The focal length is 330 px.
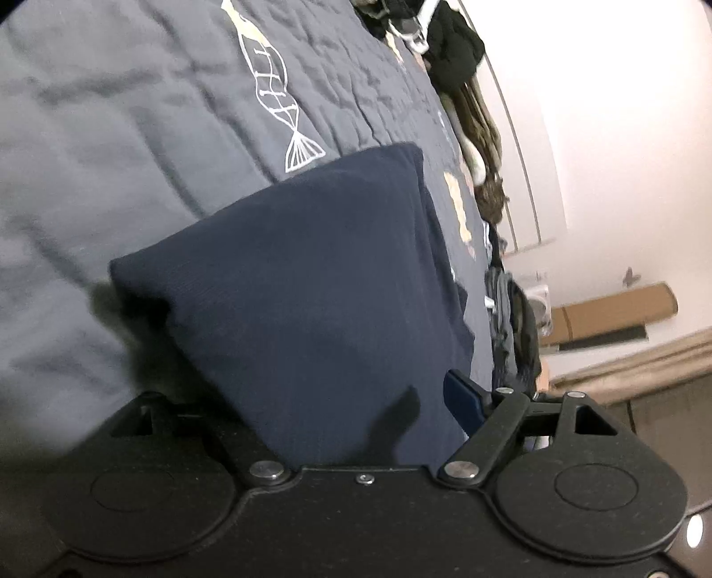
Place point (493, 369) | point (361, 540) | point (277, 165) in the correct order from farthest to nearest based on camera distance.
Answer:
1. point (493, 369)
2. point (277, 165)
3. point (361, 540)

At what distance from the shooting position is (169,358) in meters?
0.087

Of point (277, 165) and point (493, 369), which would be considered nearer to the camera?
point (277, 165)

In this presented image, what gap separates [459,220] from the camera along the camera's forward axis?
0.763 meters

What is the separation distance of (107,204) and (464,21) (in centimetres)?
161.3

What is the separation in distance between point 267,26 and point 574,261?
2.181 meters

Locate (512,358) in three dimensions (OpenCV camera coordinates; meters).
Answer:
(0.379, 0.165, 0.793)

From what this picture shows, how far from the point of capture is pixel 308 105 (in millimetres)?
194

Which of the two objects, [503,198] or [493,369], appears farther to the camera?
[503,198]

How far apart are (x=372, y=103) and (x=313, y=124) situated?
15.9cm

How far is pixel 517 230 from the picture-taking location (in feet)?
5.813

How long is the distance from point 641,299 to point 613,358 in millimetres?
489

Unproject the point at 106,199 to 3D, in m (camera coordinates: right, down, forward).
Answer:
(-0.075, -0.028, 0.072)

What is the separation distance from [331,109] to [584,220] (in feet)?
6.468

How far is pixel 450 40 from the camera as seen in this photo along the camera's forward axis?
100.2cm

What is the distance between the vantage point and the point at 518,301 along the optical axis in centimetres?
90.9

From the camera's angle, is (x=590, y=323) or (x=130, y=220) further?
(x=590, y=323)

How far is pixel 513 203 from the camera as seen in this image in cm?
167.4

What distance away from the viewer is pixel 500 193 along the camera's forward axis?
51.87 inches

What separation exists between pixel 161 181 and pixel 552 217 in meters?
2.013

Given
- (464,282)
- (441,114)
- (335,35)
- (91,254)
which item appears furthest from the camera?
(441,114)

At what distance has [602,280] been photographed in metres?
1.862

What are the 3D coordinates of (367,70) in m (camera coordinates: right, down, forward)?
(0.002, -0.261, 0.325)
